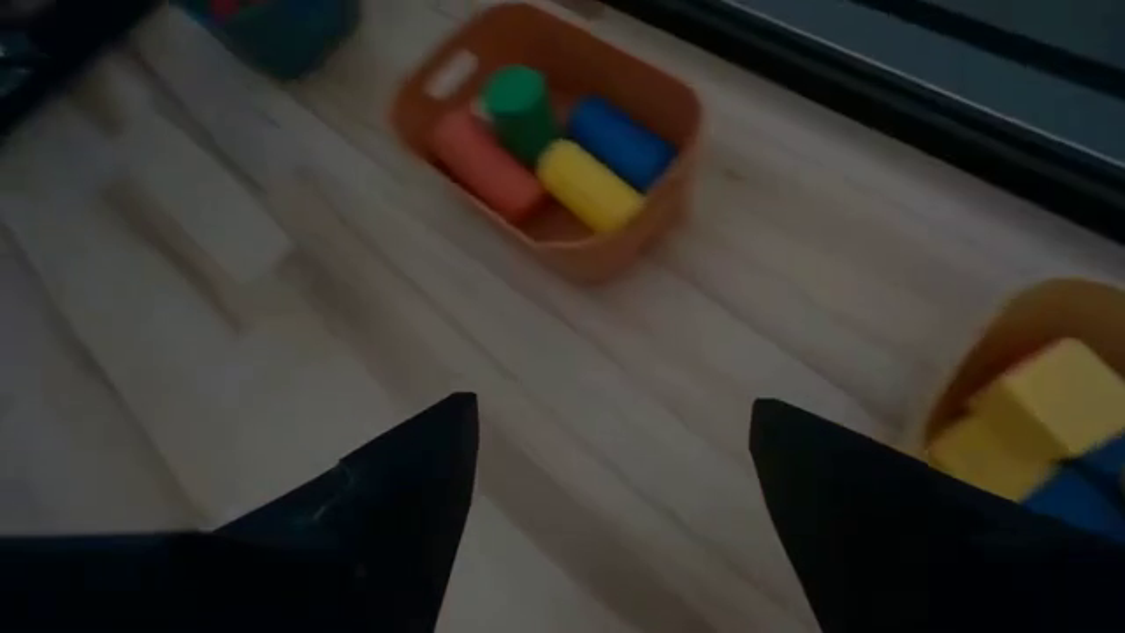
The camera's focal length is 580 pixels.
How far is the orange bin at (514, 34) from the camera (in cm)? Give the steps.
True size ~ 15.9 cm
Opposite edges: (456, 35), (669, 226)
Apparent size = sqrt((669 - 456)**2 + (226 - 35)**2) = 286 px
Distance from the camera = focal length * true size / apparent size = 580 * 15.9 / 286 = 32.2 cm
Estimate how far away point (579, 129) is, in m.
0.306
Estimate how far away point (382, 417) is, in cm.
29.9
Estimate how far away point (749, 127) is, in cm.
32.1
